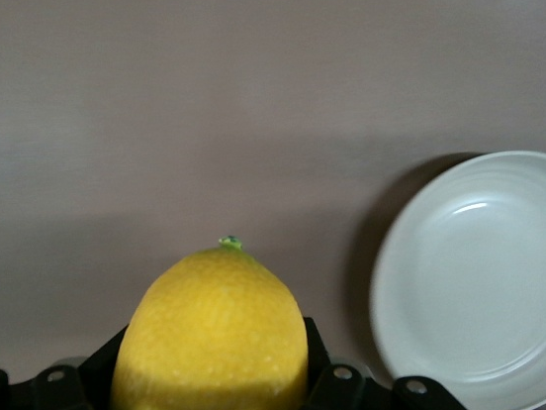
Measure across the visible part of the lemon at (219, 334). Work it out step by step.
Actual span ≈ 5.5 cm
Edges: (125, 334), (305, 334)
Span in pixels = 305 - 125 = 180 px
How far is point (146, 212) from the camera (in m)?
0.26
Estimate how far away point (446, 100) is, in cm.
27.4
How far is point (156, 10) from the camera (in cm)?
24.4
